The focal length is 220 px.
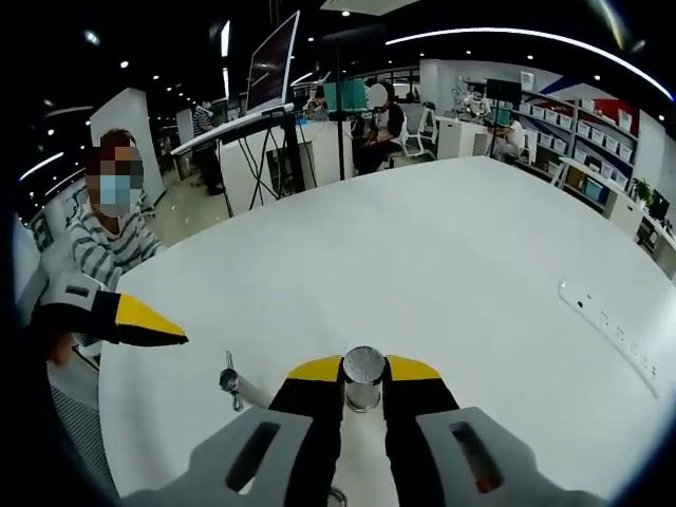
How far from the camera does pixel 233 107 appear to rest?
3392 millimetres

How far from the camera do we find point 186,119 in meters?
2.908

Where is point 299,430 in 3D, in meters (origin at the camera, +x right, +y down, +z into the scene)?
(-0.015, 0.049, 0.048)

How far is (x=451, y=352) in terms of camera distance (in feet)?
0.528

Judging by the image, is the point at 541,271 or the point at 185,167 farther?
the point at 185,167

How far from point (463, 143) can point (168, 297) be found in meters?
3.363

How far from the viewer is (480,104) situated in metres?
2.801

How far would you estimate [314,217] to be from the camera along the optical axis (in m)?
0.345

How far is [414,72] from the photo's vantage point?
390.1 centimetres

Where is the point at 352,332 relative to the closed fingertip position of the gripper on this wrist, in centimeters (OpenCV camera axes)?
(-0.4, 0.1, 5.9)

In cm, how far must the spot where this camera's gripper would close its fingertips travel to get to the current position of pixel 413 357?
6.1

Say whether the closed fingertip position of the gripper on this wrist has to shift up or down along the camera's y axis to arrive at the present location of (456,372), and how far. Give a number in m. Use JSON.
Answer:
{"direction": "down", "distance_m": 0.028}

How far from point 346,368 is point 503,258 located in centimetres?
25.6

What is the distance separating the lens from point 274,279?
0.789ft

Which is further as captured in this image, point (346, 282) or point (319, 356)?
point (346, 282)

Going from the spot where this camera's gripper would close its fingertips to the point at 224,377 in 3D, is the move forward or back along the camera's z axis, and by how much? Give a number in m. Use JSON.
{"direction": "back", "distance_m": 0.034}

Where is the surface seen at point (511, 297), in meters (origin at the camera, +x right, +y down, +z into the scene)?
(0.175, 0.043, 0.197)

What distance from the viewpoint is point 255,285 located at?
9.18 inches

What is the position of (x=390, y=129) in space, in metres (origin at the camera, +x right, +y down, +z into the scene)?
(0.368, -1.235, 1.866)

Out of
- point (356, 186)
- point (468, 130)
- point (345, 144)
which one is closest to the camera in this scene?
point (356, 186)

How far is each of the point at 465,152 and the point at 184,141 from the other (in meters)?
5.150

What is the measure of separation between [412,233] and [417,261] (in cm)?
5.8

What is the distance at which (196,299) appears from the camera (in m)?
0.217

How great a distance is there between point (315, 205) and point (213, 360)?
29.3 centimetres

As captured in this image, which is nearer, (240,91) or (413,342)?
(413,342)

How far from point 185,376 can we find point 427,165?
0.662m

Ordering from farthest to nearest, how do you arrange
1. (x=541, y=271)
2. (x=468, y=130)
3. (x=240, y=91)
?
(x=240, y=91) → (x=468, y=130) → (x=541, y=271)
